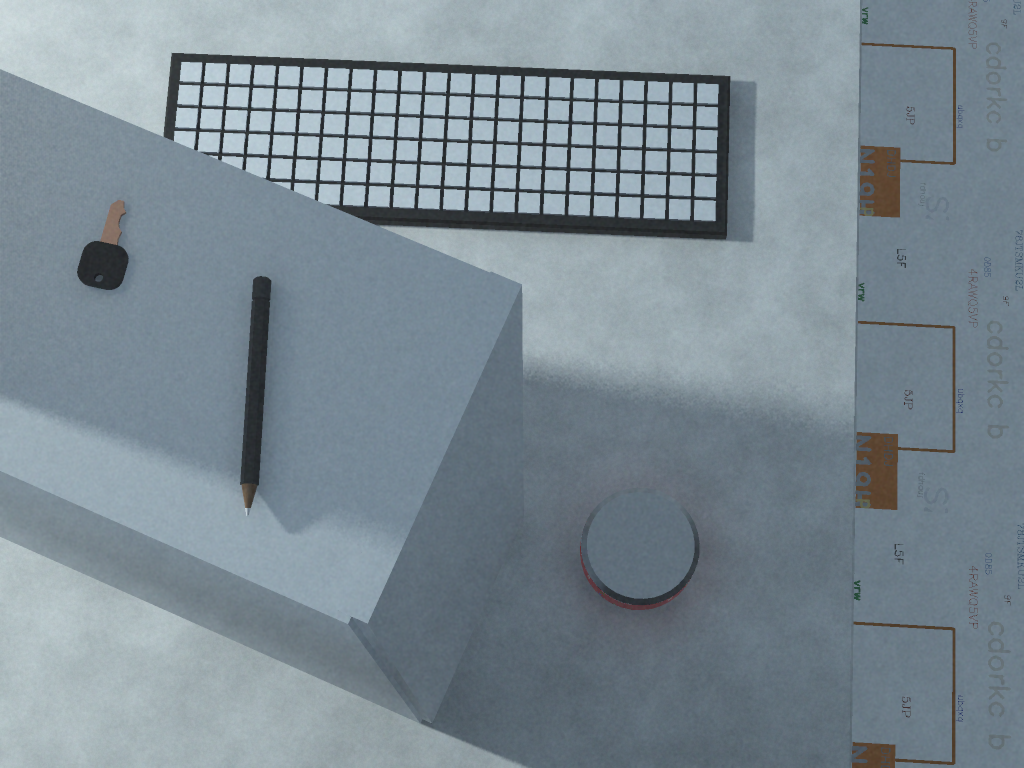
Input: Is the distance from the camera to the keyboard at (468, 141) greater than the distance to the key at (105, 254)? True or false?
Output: true
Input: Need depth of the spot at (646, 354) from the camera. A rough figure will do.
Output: approximately 1.4 m
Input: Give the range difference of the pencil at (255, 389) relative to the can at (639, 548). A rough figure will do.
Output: approximately -0.5 m
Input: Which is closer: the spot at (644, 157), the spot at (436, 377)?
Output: the spot at (436, 377)
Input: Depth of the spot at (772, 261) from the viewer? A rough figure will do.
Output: approximately 1.4 m
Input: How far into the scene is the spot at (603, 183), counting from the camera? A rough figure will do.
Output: approximately 1.4 m
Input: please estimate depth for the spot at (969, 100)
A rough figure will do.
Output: approximately 2.1 m
